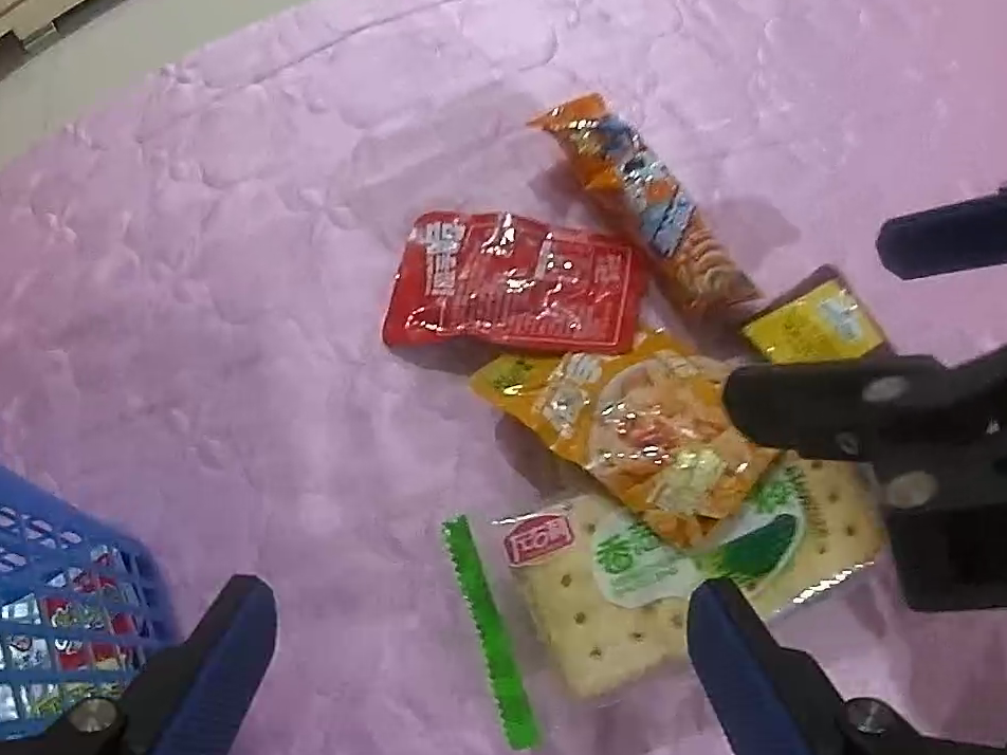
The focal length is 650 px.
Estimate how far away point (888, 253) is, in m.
0.161
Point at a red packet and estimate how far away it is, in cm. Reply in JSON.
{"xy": [517, 282], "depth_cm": 21.9}
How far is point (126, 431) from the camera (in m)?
0.224
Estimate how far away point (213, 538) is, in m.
0.207
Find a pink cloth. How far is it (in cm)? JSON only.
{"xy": [147, 316], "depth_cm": 24.0}
